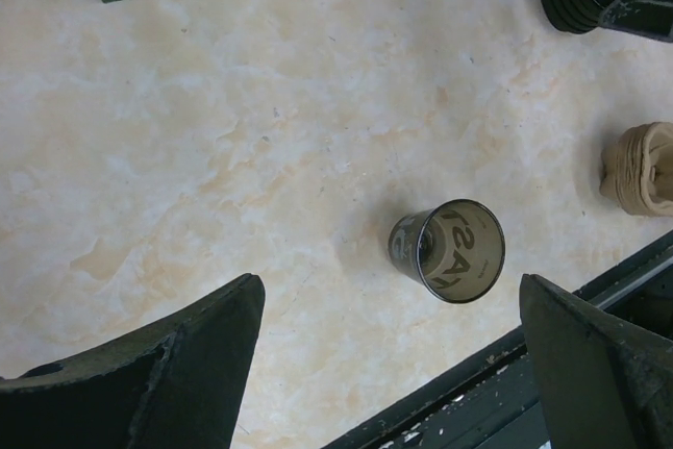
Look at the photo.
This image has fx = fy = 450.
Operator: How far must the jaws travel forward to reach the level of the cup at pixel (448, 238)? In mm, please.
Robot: 204 mm.
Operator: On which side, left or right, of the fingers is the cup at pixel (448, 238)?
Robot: Right.
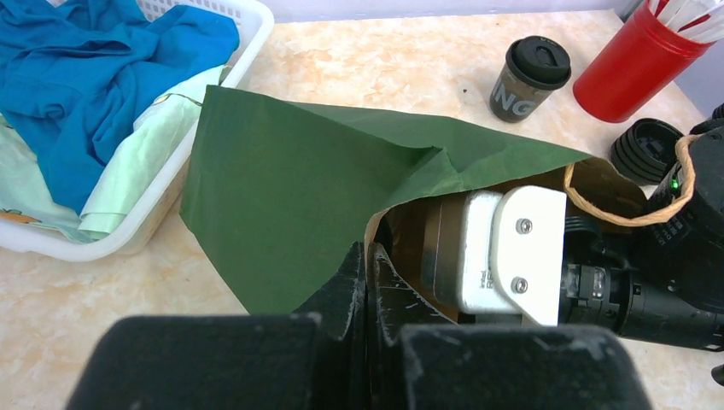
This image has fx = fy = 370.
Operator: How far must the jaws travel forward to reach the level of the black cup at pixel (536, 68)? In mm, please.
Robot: 351 mm.
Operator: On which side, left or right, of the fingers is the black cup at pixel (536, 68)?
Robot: Right.
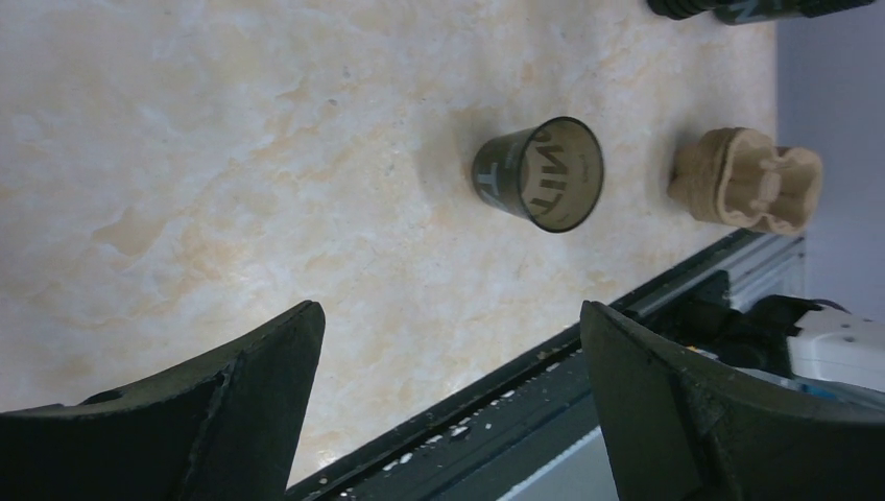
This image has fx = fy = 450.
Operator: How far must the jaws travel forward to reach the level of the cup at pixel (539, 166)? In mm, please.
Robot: 251 mm.
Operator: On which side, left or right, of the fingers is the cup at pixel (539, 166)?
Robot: Right.
